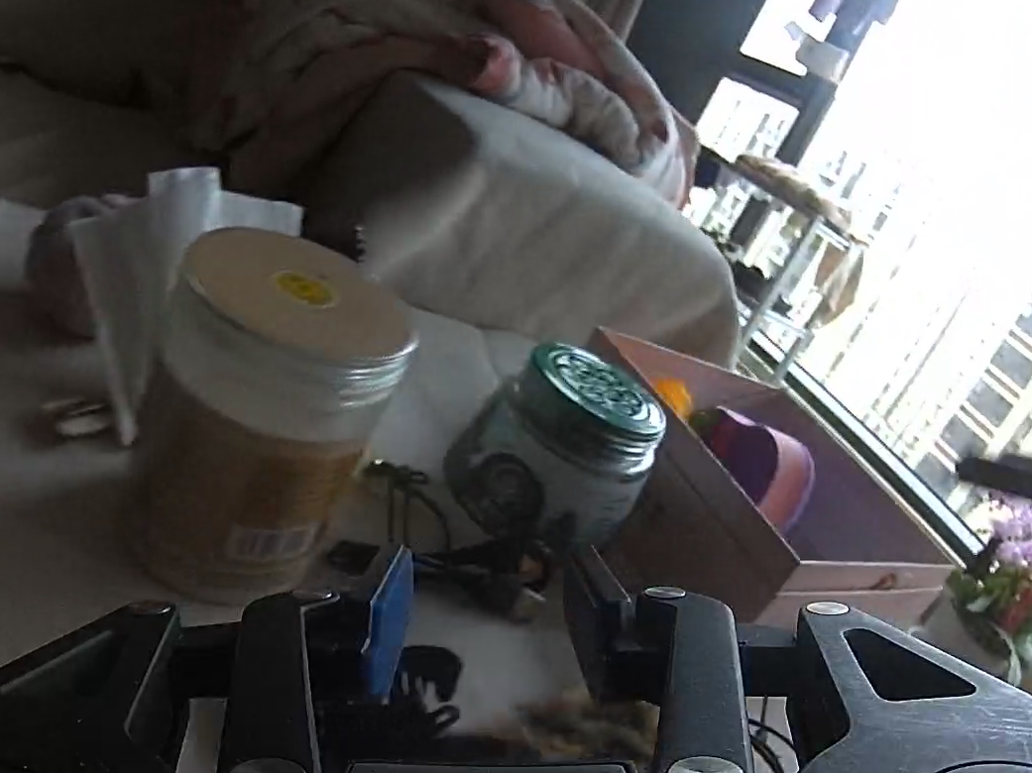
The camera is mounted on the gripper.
> If a vertical line is drawn on the image halfway between the sponge and the short green-lidded jar at (553, 452), is the sponge to its left or right?
right
> If the photo were flipped horizontally, which side would the tall beige-lidded jar at (266, 412) be on, left or right?
right
> If the sponge is handed over to where the short green-lidded jar at (553, 452) sits, which way does it travel in the image, right or left?
left
> With focus locked on the short green-lidded jar at (553, 452), does the tall beige-lidded jar at (266, 412) sit behind the focus or in front of the focus?
in front of the focus
> Which way should a virtual pan shift the view, right or left, so that the box at (712, 531) drifts toward the edge?
left
